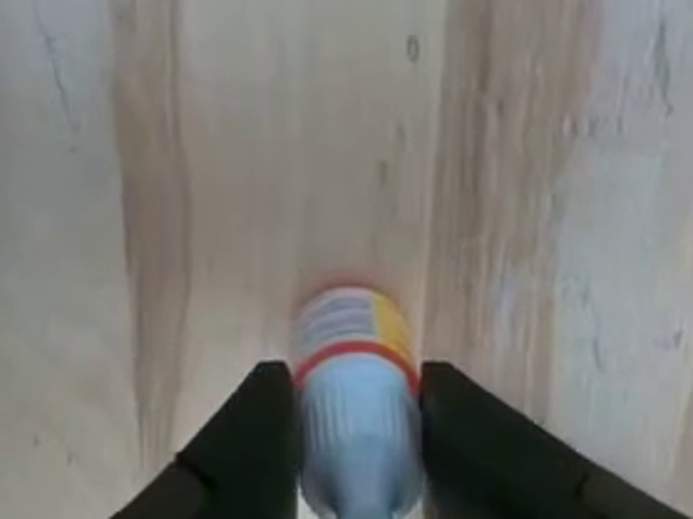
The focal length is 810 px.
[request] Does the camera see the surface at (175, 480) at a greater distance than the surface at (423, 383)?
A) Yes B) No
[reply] B)
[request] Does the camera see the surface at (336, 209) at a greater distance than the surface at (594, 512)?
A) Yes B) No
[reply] A)
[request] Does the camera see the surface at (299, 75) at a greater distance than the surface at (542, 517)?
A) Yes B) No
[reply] A)
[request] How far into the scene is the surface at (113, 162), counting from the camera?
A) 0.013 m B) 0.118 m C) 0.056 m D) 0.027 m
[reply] B)
